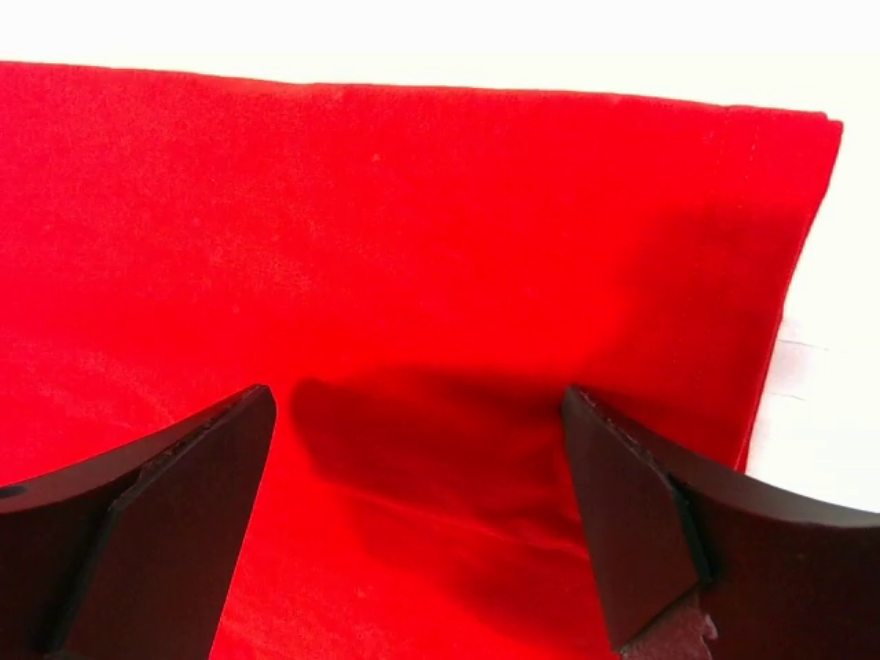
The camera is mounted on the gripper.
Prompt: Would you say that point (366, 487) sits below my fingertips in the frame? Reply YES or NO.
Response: YES

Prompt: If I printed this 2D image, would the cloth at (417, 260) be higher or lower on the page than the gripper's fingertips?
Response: higher

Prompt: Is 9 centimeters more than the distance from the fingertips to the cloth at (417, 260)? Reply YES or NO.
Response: YES

